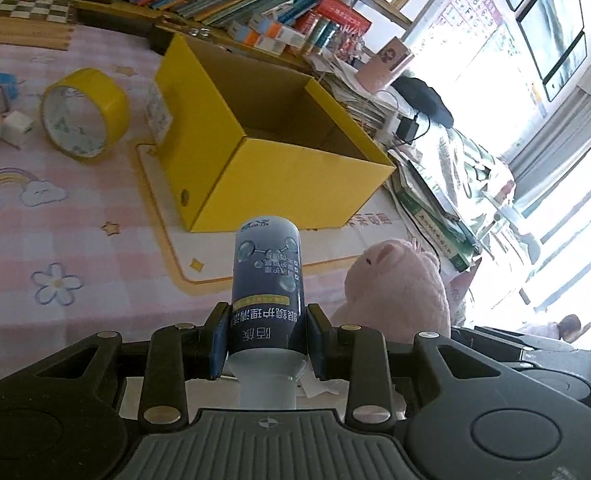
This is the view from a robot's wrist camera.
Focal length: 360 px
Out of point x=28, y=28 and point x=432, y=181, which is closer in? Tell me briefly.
Between point x=28, y=28 and point x=432, y=181, the one closer to the camera is point x=28, y=28.
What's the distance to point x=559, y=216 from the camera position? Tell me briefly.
The camera sees point x=559, y=216 at a depth of 321 cm.
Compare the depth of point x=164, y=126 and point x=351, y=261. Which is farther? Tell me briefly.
As for point x=164, y=126 and point x=351, y=261, the farther away is point x=351, y=261.
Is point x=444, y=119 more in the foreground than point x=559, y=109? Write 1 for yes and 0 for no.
1
